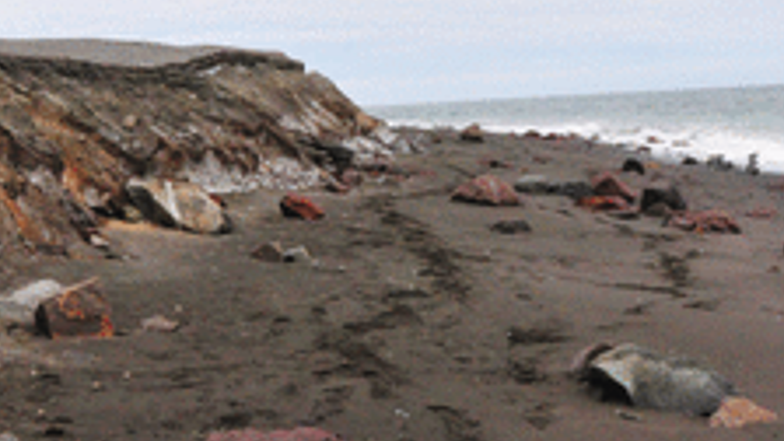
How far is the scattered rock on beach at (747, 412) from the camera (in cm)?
426.0
